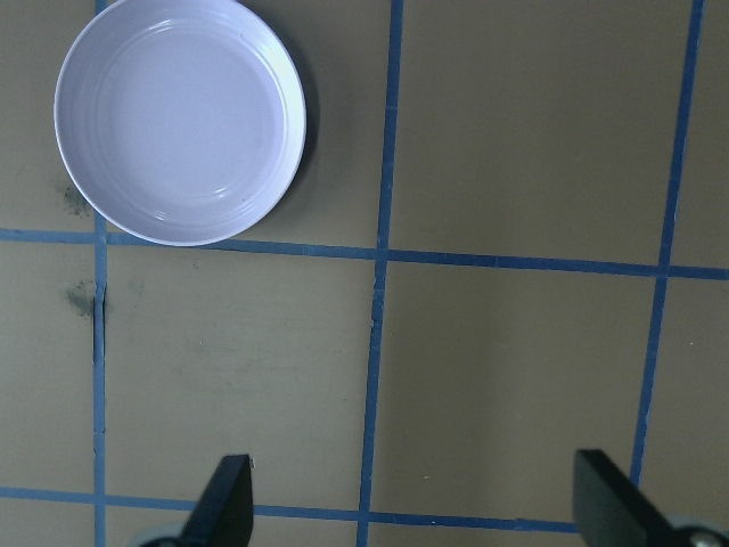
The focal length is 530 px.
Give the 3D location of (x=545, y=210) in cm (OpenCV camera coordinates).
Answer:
(14.7, -5.1, 44.4)

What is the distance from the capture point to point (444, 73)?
1.417ft

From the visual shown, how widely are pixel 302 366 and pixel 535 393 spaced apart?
0.677 ft

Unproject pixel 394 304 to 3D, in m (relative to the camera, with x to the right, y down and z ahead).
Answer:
(0.020, 0.030, 0.455)

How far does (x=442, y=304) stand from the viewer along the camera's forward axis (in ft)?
1.491

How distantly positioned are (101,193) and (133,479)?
0.257m

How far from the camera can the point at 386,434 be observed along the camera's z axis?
468 millimetres

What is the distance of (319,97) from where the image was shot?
435mm

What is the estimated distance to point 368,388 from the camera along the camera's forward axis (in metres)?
0.464

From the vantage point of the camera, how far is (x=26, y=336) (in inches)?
18.17

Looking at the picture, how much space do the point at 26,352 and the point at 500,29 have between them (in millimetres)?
491

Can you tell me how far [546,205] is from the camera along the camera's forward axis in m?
0.444

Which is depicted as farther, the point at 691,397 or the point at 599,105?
the point at 691,397

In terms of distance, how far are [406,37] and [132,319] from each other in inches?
13.12

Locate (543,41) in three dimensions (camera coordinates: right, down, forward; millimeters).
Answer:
(141, -186, 428)

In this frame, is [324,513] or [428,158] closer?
[428,158]

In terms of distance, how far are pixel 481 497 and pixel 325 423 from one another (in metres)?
0.156

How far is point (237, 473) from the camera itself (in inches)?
5.20

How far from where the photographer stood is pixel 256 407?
0.467 metres

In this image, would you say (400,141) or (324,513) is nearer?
(400,141)

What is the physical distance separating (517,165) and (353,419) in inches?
10.28
